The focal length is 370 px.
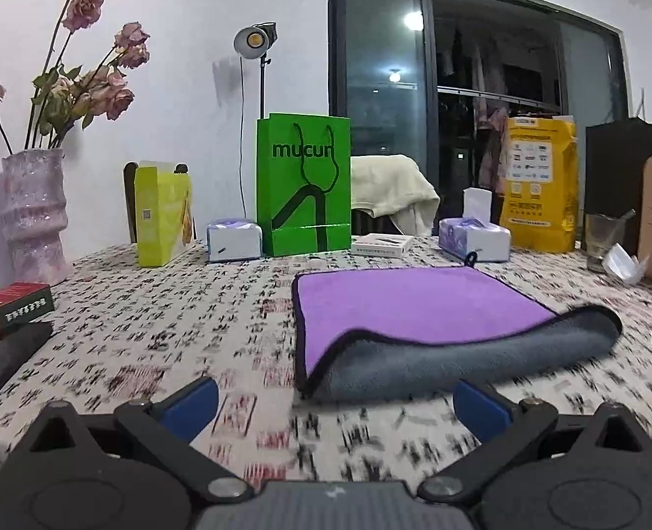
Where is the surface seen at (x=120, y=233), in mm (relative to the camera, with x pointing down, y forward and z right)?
(-99, 949, -593)

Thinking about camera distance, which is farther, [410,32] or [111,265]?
[410,32]

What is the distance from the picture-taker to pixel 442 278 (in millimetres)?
502

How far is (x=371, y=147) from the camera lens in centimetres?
223.5

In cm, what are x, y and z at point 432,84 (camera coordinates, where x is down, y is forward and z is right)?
(-115.4, 207.9, 66.2)

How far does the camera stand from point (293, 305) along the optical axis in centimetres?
41.1

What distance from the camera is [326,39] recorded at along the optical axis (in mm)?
1930

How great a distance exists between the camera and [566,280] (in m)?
0.499

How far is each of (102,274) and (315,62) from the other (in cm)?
186.2

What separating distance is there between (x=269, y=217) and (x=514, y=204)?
54.5 cm

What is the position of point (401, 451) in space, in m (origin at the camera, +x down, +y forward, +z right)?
(0.100, 0.179, 0.041)

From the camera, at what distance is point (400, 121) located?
7.192 ft

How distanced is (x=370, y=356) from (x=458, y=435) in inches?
3.06

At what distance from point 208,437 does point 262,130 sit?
0.588 metres

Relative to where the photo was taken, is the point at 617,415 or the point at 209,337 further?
the point at 209,337

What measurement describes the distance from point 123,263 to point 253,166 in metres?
1.361

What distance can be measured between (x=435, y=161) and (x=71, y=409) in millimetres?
2371

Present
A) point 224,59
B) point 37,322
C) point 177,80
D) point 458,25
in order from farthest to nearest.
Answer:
point 458,25, point 224,59, point 177,80, point 37,322

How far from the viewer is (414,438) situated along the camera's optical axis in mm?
190

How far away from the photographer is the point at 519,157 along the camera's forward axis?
72.8 cm

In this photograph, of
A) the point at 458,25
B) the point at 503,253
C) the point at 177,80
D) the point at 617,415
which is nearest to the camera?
the point at 617,415

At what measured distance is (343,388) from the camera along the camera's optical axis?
0.221 m

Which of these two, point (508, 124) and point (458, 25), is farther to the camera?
point (458, 25)
